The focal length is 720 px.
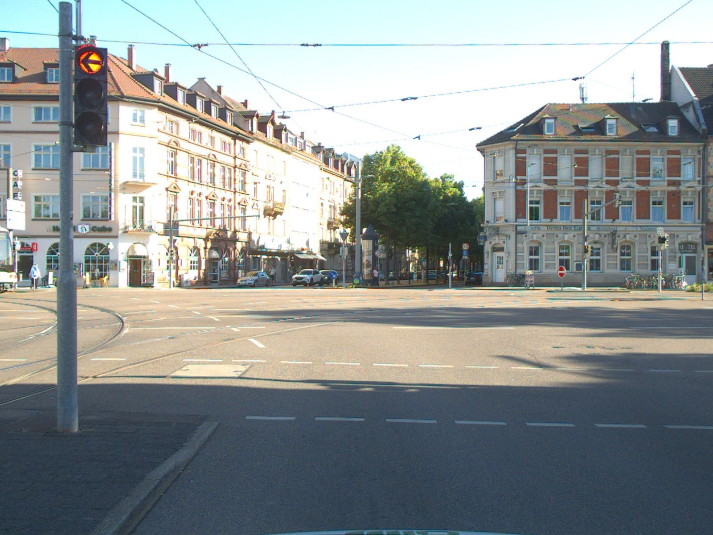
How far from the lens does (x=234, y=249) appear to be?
73.4 meters

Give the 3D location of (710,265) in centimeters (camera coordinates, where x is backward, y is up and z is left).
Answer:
(-5829, 18, -2884)

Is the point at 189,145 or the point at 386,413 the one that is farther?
the point at 189,145

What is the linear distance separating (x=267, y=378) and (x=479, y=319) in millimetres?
10985

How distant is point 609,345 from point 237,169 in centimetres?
6310

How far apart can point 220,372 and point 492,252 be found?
2037 inches

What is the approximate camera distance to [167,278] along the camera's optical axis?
200 ft

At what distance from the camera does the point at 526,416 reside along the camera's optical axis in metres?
7.37

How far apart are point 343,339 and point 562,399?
20.3ft

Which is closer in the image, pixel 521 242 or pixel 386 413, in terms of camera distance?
pixel 386 413

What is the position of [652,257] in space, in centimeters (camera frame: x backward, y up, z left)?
(-5818, 78, -2407)

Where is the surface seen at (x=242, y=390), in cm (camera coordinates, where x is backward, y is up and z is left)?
(-831, -135, 132)

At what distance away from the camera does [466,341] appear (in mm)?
13928

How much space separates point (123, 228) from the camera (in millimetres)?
57286

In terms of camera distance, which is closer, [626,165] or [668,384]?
[668,384]

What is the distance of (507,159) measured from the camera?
58.1m

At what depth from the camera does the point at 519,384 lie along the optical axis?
30.1 feet

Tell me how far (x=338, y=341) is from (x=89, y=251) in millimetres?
53072

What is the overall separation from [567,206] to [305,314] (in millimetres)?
42606

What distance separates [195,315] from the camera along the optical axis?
66.0ft

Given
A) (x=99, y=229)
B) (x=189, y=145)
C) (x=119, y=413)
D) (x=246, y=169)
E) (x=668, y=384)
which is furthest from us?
(x=246, y=169)

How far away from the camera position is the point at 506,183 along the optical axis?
5813 centimetres

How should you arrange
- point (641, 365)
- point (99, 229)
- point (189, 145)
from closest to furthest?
1. point (641, 365)
2. point (99, 229)
3. point (189, 145)
